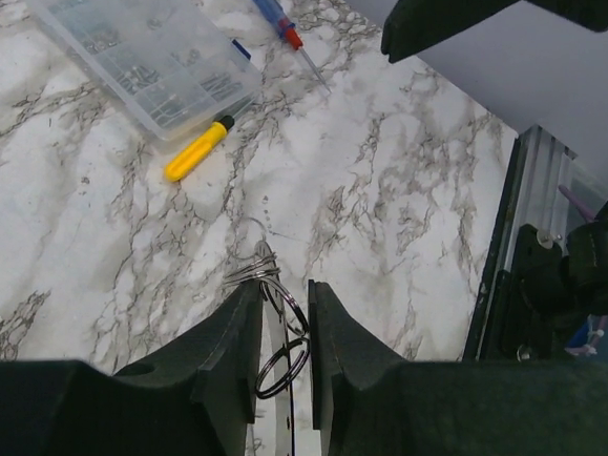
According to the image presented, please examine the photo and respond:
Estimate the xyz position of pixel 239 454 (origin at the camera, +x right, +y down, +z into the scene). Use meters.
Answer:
(-0.017, 0.061, 0.108)

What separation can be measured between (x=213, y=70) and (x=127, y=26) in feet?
0.303

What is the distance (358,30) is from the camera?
1.977 feet

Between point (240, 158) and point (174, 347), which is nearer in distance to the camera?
point (174, 347)

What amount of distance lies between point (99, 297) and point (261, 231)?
0.158 m

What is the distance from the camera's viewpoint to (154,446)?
5.5 cm

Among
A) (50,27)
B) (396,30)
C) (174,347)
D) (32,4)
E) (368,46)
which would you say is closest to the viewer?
(174,347)

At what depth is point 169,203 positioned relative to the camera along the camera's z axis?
38.8 cm

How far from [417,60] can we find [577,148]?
0.306 metres

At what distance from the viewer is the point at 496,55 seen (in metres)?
0.618

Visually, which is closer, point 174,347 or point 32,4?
point 174,347

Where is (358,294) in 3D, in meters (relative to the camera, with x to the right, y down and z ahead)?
(0.057, 0.070, 0.428)

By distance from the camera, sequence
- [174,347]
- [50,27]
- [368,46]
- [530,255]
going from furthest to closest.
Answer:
[368,46]
[530,255]
[50,27]
[174,347]

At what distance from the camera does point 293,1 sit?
1.882 ft

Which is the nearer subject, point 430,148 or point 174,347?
point 174,347

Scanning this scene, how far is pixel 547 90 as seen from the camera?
0.625 meters

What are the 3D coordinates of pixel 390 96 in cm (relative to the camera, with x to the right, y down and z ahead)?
(11.9, -18.2, 57.3)

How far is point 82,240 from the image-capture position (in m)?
0.345

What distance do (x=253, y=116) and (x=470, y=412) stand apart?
0.463 metres

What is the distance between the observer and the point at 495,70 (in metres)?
0.635

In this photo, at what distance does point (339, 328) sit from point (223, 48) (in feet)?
1.332

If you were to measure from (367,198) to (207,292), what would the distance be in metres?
0.218

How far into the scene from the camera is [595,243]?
1.370 ft
